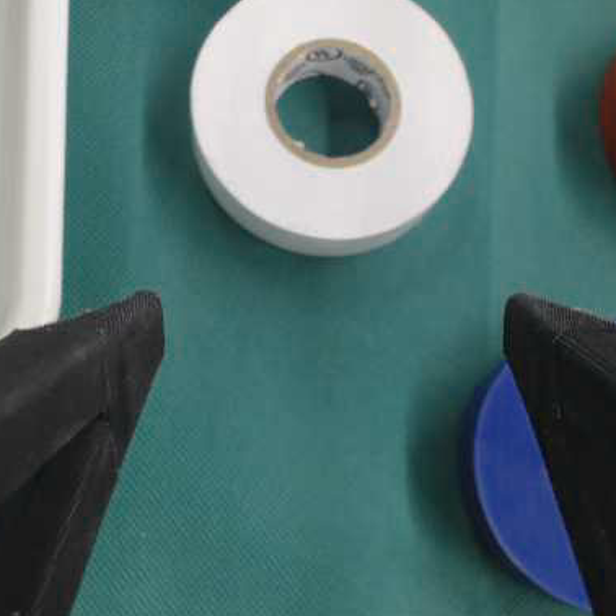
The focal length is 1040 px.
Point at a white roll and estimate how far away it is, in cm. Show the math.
Pixel: (347, 28)
Opposite edges: (193, 114), (471, 114)
Span in pixels = 471 - 193 = 278 px
Real span ≈ 7.5 cm
Depth = focal length · real span / span in pixels = 1040 · 7.5 / 278 = 28.1 cm
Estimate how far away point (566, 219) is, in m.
0.296
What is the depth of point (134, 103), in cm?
28.9
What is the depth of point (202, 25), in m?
0.297
